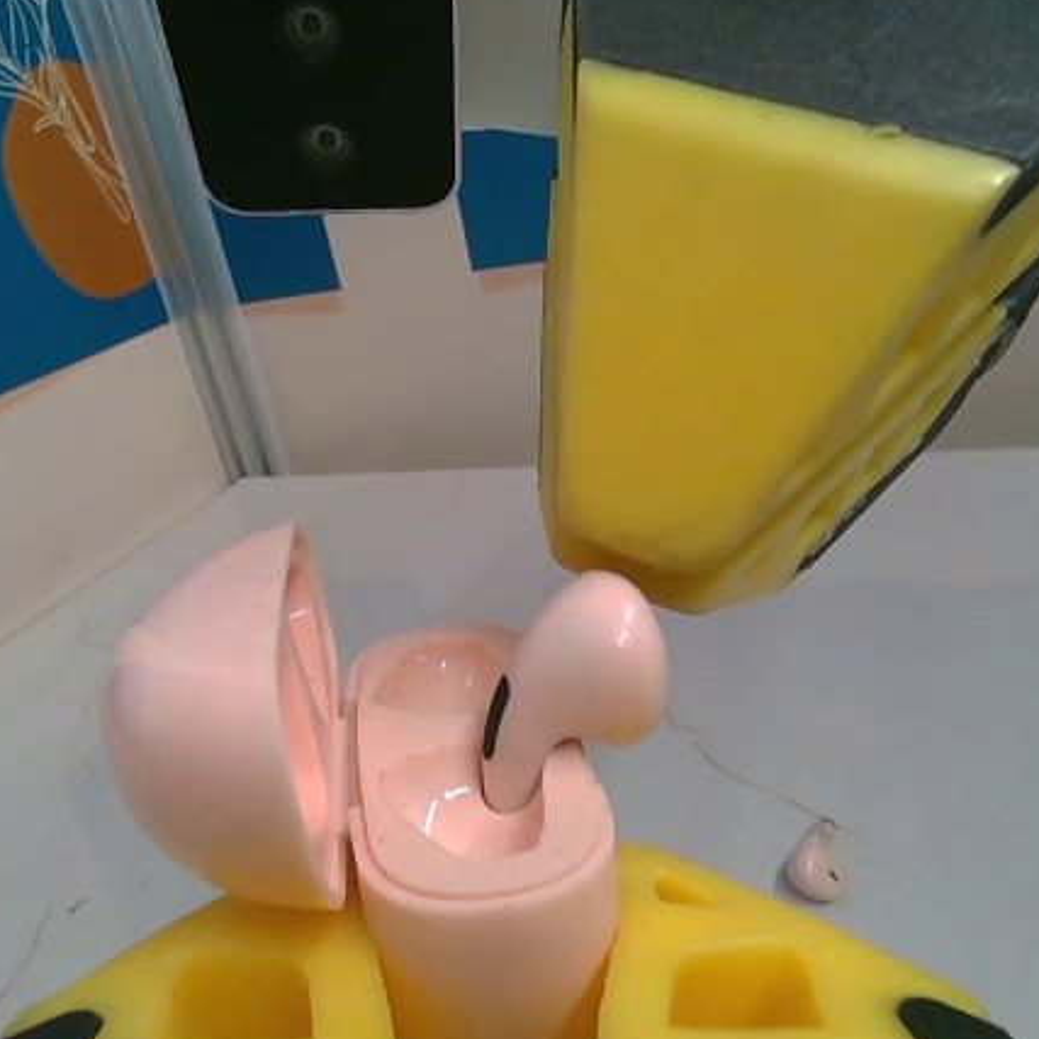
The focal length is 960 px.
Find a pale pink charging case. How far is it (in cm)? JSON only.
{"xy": [266, 770], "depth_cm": 6.4}
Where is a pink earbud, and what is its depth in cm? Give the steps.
Location: (590, 665)
Edges: (484, 729), (660, 630)
Apparent span = sqrt((660 - 484)^2 + (729 - 630)^2) = 202 px
Real span: about 1.7 cm
Distance = focal length * real span / apparent span = 960 * 1.7 / 202 = 8.1 cm
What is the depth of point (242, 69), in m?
0.14
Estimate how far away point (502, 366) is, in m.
0.70
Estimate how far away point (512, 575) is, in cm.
52.0
